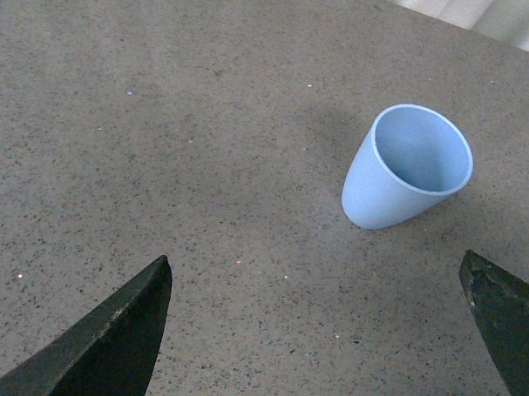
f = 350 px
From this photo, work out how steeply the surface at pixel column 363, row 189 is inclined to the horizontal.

Around 83°

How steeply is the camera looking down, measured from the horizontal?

Around 63°

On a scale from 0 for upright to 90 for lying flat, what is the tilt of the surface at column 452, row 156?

Around 6°

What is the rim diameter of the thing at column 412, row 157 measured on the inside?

Around 7.5 cm

